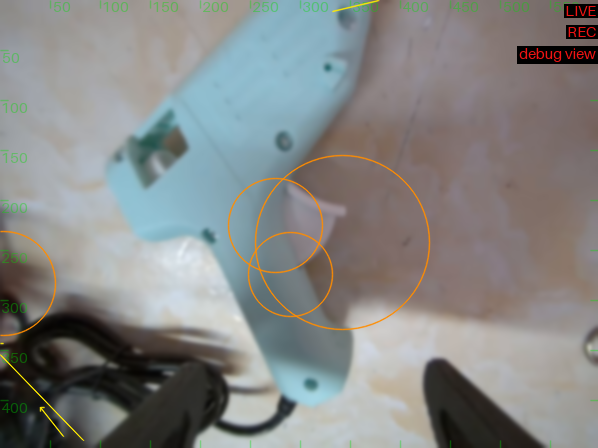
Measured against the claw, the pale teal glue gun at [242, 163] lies left.
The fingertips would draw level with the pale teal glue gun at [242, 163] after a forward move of 1.9 cm.
